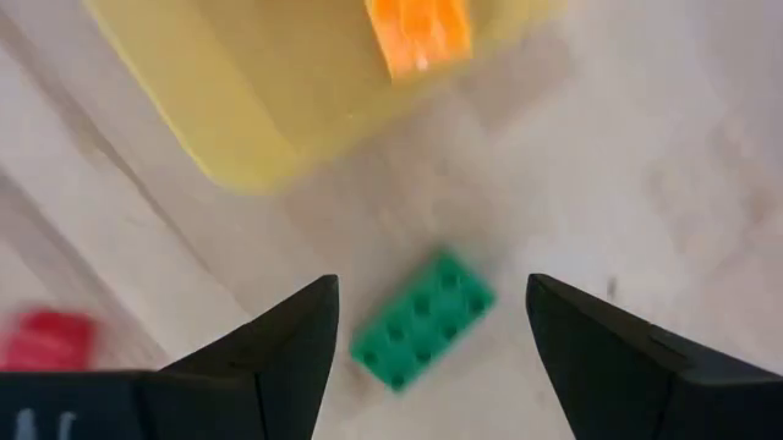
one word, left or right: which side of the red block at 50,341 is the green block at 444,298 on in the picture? right
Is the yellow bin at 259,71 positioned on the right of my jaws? no
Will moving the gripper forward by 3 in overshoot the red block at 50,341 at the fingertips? yes
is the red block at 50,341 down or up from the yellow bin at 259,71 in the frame down
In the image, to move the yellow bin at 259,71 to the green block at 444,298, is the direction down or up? down
